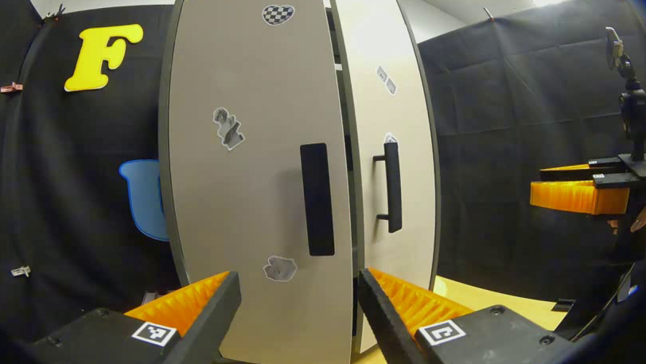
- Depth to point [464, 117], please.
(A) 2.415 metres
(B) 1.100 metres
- B
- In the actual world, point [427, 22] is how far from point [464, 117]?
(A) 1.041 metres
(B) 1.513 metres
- B
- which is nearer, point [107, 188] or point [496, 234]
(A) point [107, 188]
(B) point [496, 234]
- A
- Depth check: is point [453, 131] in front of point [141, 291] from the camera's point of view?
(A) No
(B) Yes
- A
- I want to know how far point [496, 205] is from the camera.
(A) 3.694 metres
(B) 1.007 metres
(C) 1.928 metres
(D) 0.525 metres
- B
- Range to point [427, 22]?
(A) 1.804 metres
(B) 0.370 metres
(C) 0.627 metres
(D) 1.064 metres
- A
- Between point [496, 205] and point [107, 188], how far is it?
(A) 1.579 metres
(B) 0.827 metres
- A
